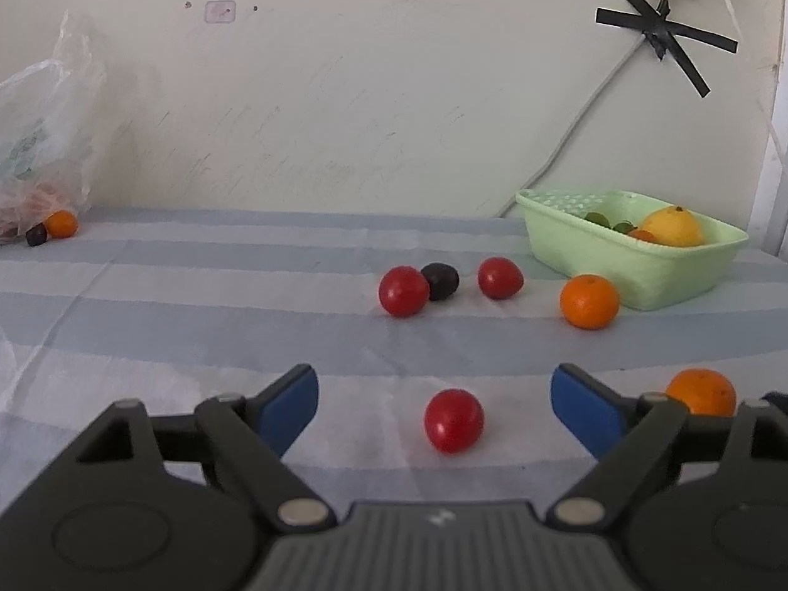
required jaw opening for the red fruit	2.4cm
sensor-to-red fruit distance	17.2cm
